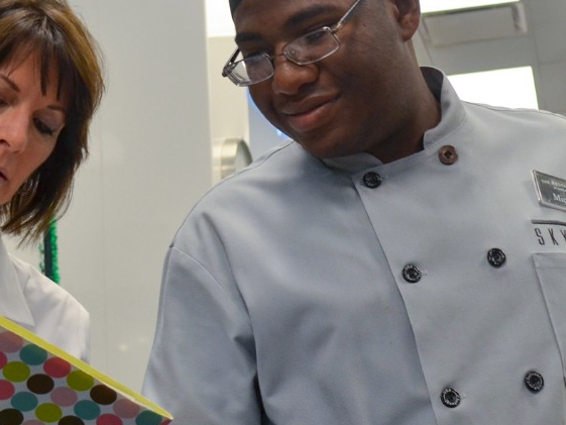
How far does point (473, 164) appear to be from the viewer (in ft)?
4.13

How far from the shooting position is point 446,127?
1268 mm

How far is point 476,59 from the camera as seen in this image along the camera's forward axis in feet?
20.4

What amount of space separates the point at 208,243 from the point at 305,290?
0.41ft

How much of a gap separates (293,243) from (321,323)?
0.10 m

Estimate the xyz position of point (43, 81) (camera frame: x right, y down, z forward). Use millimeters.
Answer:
(-335, -183, 1593)

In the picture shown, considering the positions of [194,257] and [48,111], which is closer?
[194,257]

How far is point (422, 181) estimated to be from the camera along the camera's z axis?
1.23m

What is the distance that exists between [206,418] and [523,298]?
0.34m

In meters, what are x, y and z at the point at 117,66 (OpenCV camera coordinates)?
(-0.57, -0.50, 3.91)

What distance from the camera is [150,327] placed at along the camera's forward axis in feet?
12.2

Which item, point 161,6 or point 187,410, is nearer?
point 187,410

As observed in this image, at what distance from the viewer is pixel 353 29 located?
1.21 meters

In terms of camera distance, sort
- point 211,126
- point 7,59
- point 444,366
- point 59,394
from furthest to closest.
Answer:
1. point 211,126
2. point 7,59
3. point 444,366
4. point 59,394

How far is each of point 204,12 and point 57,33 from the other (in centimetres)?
227

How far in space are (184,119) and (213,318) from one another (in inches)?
106

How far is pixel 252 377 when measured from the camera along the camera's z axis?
3.72 ft

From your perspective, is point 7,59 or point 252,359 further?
point 7,59

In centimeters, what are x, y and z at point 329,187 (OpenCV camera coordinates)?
(5, -3, 124)

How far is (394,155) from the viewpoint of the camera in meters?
1.27

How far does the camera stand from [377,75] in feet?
3.99

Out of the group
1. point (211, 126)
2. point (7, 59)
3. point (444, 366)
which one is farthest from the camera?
point (211, 126)

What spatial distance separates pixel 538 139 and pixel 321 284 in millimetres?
341
